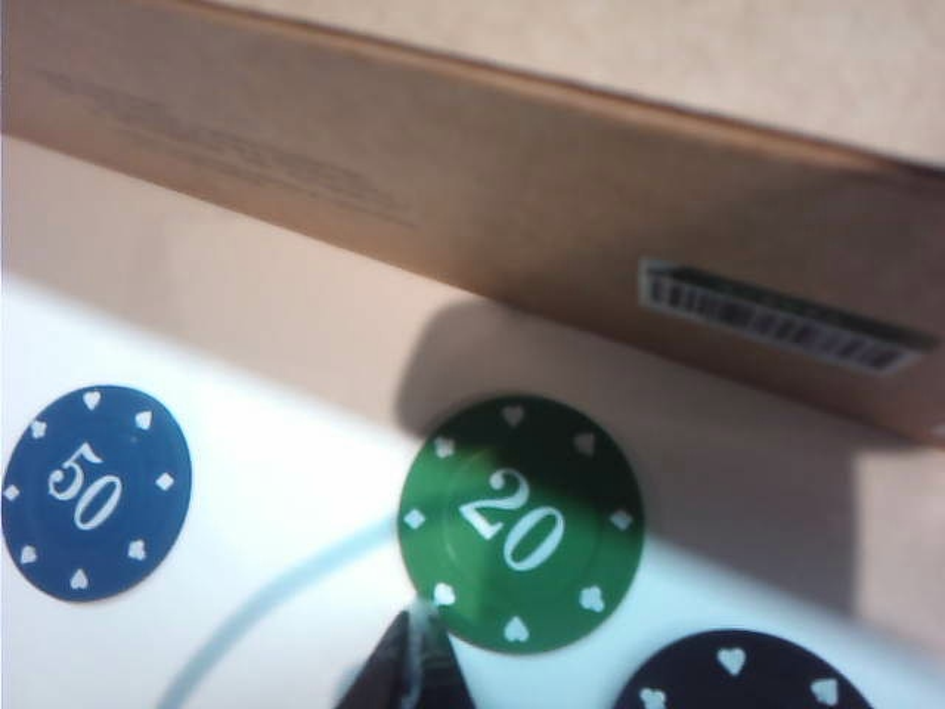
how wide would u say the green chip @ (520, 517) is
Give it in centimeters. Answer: Looks like 3.8 centimeters.
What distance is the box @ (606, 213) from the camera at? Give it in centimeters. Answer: It's about 6.2 centimeters away.
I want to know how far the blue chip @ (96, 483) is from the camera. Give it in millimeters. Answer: Close to 122 millimeters.
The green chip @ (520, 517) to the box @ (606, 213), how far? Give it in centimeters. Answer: roughly 5.8 centimeters
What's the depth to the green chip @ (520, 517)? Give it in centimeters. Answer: I'd estimate 10.5 centimeters.
